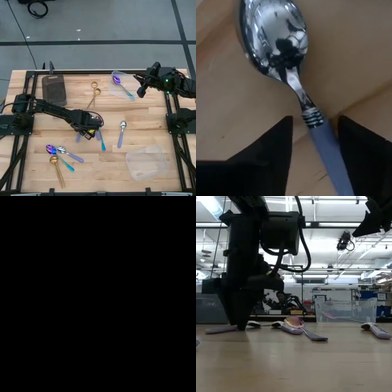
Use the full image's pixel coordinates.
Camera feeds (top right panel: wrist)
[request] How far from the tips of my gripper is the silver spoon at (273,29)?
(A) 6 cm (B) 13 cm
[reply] A
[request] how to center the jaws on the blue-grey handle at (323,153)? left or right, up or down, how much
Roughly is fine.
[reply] Right 0 cm and down 1 cm
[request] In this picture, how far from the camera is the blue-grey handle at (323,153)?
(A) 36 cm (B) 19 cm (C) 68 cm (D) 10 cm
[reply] D
